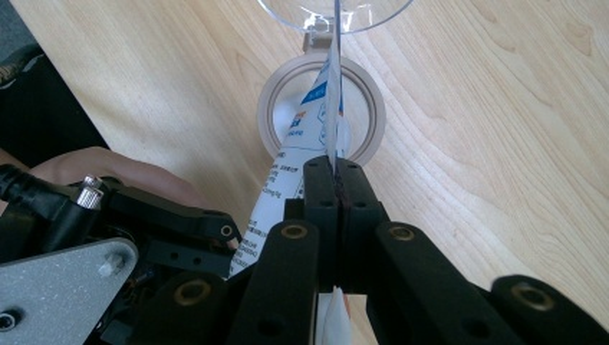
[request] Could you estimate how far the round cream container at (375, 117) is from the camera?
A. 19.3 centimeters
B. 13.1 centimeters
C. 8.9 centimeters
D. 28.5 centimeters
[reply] A
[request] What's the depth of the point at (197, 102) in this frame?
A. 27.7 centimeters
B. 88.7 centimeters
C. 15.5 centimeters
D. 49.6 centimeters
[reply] A
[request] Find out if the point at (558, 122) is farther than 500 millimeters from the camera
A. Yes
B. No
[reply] B
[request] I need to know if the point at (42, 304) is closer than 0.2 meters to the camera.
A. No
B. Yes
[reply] B
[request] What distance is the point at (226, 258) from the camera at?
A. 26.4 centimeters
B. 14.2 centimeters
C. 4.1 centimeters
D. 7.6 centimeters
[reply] B
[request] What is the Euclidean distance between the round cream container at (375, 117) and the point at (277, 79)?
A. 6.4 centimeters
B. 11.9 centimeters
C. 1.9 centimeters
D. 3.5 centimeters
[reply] A
